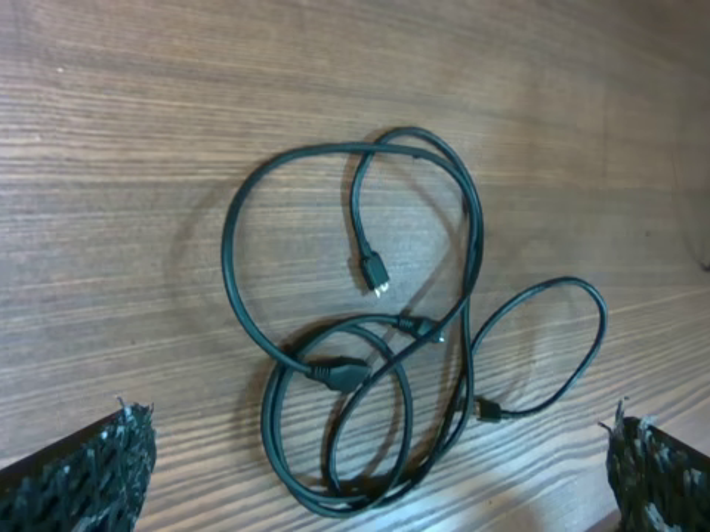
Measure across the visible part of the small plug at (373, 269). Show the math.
Physical size ~ 2.7 cm
Endpoints: (368, 256), (383, 293)
Size in pixels = sqrt((383 - 368)**2 + (293 - 256)**2) = 40 px
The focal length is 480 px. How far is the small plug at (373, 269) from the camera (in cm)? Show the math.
Depth = focal length * physical size / size in pixels = 480 * 2.7 / 40 = 32.4 cm
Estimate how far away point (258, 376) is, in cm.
26.8
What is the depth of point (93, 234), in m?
0.22
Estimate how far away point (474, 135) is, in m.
0.36
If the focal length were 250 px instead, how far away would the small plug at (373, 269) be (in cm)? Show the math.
Depth = focal length * physical size / size in pixels = 250 * 2.7 / 40 = 16.9 cm
